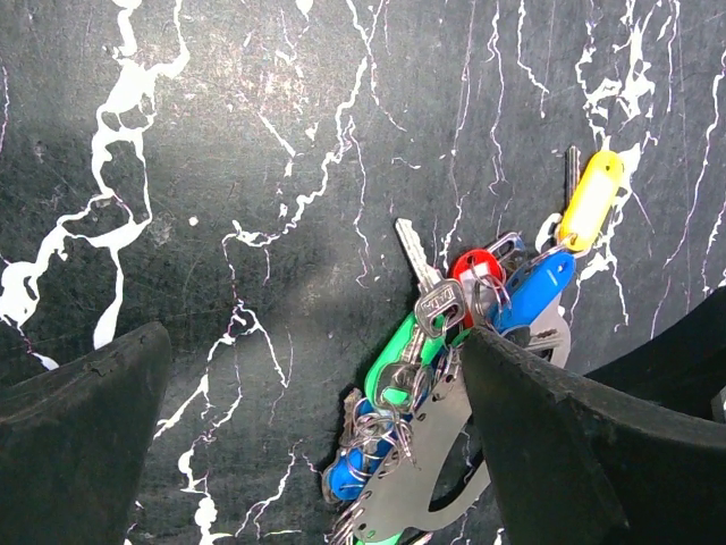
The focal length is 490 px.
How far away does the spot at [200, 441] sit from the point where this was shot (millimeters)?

182mm

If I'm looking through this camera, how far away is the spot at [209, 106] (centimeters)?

15.5cm

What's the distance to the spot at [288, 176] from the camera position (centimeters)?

17.3cm

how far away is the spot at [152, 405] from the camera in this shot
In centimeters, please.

13.0cm

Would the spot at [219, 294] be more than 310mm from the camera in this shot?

nope

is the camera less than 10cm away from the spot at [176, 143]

nope

